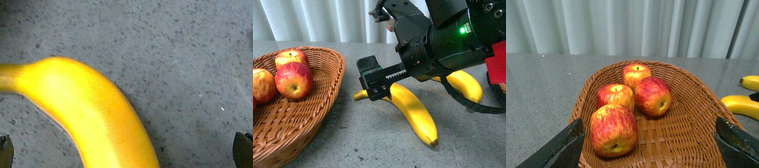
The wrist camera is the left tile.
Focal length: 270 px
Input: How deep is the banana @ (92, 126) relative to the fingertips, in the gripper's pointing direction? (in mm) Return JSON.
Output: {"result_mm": 26}
